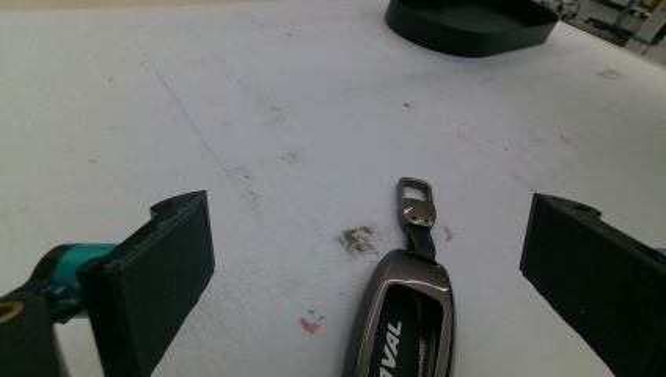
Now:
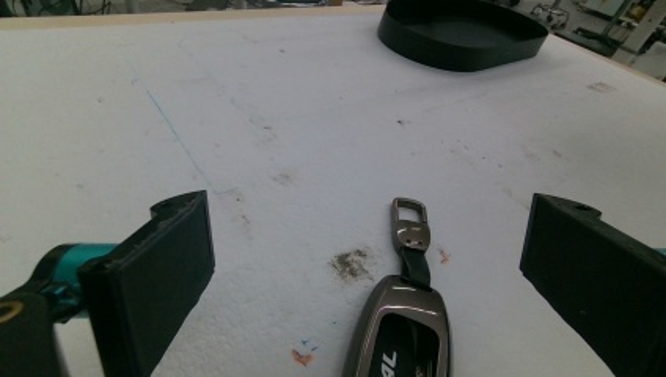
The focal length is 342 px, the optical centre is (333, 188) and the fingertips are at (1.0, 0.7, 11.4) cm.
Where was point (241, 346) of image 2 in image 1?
[250, 313]
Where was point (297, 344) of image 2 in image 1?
[305, 313]
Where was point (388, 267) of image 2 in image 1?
[394, 243]
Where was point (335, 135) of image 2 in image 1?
[342, 117]
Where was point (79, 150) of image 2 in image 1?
[91, 127]
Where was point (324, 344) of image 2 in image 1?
[330, 314]
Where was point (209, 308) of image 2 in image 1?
[219, 278]
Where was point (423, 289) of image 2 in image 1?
[428, 263]
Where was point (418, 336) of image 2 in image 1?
[422, 308]
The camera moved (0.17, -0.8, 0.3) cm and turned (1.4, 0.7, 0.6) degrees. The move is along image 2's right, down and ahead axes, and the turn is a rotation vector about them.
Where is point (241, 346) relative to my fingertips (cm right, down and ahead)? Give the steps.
In image 1: (250, 313)
Lens distortion: small
Without the rotation = (250, 313) rotated by (-1.4, -0.7, -0.6) degrees = (246, 324)
Shift in y = 324 - 346 = -22 px
Pixels from centre = 324 - 188 = 136 px
Depth = (focal length * move down - pixels from centre * move ahead) / shift = (342 * (-0.8) - 136 * 0.3) / (-22) = (-273.6 - 40.8) / (-22) = -314.4 / (-22) = 14.3 cm
Right of the camera = (x - centre x) * depth / focal length = (241 - 333) * 14.3 / 342 = -3.8 cm
Down from the camera = (y - centre y) * depth / focal length = (346 - 188) * 14.3 / 342 = 6.6 cm
Offset = (right, down, depth) - fingertips = (-3.8, 6.6, 14.3) - (1.0, 0.7, 11.4) = (-4.8, 5.9, 2.9) cm
If I closed now, would that point be between the fingertips? no
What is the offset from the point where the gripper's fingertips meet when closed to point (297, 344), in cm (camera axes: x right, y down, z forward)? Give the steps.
In image 1: (305, 313)
Lens distortion: small
Without the rotation = (305, 313) rotated by (-1.4, -0.7, -0.6) degrees = (302, 323)
Shift in y = 323 - 344 = -21 px
Pixels from centre = 323 - 188 = 135 px
Depth = (focal length * move down - pixels from centre * move ahead) / shift = (342 * (-0.8) - 135 * 0.3) / (-21) = (-273.6 - 40.5) / (-21) = -314.1 / (-21) = 15.0 cm
Right of the camera = (x - centre x) * depth / focal length = (297 - 333) * 15.0 / 342 = -1.6 cm
Down from the camera = (y - centre y) * depth / focal length = (344 - 188) * 15.0 / 342 = 6.8 cm
Offset = (right, down, depth) - fingertips = (-1.6, 6.8, 15.0) - (1.0, 0.7, 11.4) = (-2.6, 6.1, 3.6) cm
If I closed now, would that point be between the fingertips? no
